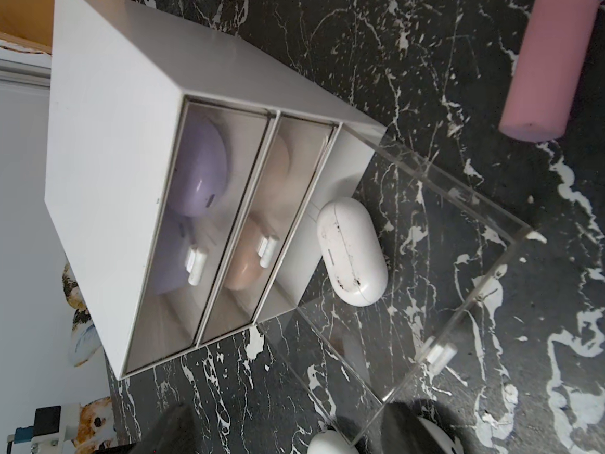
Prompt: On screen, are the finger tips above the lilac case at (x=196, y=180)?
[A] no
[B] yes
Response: A

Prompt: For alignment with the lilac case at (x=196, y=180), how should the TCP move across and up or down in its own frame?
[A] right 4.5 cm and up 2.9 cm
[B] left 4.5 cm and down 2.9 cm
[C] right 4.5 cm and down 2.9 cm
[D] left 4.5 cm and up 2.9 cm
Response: D

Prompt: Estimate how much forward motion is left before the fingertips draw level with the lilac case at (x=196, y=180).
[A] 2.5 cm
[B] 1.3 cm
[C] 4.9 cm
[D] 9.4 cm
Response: D

